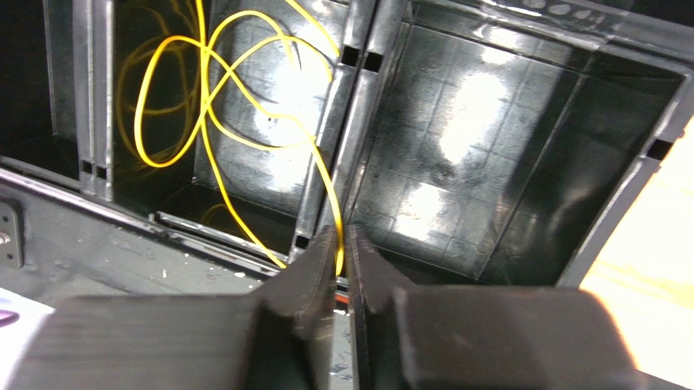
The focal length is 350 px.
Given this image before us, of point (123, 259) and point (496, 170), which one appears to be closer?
point (496, 170)

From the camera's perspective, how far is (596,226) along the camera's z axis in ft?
0.471

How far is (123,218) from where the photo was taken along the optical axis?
0.298 m

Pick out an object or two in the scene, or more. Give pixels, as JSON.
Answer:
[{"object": "yellow cable", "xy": [220, 114]}]

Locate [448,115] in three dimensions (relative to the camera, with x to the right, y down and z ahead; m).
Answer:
(0.064, -0.047, 0.211)

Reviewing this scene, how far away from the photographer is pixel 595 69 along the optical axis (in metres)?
0.179

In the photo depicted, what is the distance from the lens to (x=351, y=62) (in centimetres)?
13.9

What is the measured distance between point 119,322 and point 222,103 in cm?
22.4

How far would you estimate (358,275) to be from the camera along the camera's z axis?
0.296 ft

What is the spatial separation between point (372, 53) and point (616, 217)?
118 mm

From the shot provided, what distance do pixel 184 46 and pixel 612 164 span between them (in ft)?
0.738

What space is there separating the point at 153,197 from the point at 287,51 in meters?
0.125

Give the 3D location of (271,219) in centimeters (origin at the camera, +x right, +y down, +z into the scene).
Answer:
(-5.1, 1.9, 25.1)

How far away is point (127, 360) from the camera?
0.101ft

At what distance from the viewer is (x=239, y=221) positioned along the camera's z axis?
235 mm

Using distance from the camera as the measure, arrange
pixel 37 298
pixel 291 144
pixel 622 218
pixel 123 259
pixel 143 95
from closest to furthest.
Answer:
pixel 622 218
pixel 143 95
pixel 291 144
pixel 123 259
pixel 37 298

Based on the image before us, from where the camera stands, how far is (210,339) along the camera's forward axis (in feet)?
0.104

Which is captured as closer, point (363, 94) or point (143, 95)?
point (363, 94)
